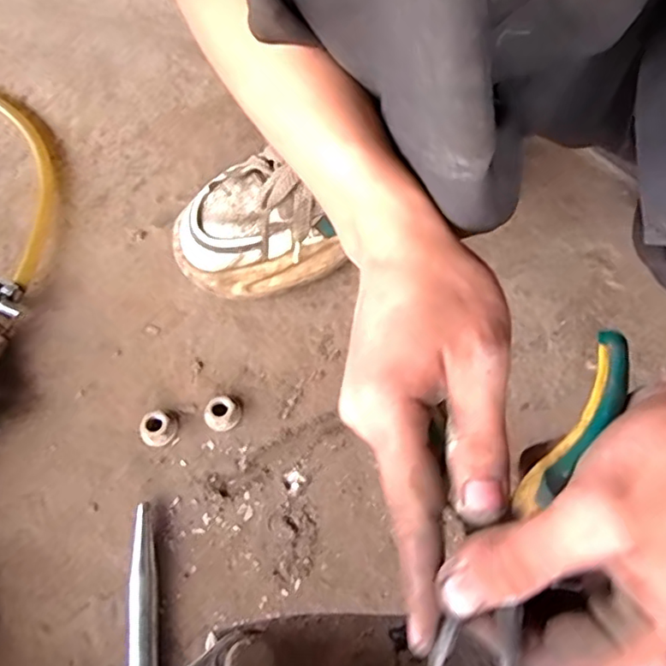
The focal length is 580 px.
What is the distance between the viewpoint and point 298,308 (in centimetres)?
44.6

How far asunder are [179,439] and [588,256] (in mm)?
344

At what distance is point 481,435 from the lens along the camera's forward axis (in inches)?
8.25

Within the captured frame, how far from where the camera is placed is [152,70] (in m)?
0.574

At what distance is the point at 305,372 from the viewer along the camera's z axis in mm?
421

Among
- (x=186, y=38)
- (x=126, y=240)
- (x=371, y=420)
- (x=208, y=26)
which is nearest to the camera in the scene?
(x=371, y=420)

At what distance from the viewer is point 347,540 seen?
0.370m

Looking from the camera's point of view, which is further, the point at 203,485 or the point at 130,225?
the point at 130,225

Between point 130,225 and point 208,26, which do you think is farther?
point 130,225

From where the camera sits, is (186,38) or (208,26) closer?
(208,26)

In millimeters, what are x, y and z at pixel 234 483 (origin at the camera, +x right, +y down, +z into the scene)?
(-65, 100, 387)

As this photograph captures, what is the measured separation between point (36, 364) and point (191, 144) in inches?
9.23

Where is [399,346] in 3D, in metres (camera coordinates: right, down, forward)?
(0.025, 0.005, 0.218)

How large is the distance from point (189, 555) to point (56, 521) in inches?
3.59

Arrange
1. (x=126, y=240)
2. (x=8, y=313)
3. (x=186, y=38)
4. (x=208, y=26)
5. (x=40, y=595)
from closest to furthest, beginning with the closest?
(x=208, y=26)
(x=40, y=595)
(x=8, y=313)
(x=126, y=240)
(x=186, y=38)

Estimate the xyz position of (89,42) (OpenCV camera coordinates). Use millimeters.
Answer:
(-248, -297, 596)

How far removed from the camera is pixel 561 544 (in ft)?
0.579

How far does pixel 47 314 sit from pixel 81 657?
241 mm

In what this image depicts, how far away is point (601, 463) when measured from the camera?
18.3 cm

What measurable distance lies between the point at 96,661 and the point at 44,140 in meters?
0.430

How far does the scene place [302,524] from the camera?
375mm

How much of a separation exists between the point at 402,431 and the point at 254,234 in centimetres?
23.7

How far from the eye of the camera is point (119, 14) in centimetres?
61.6
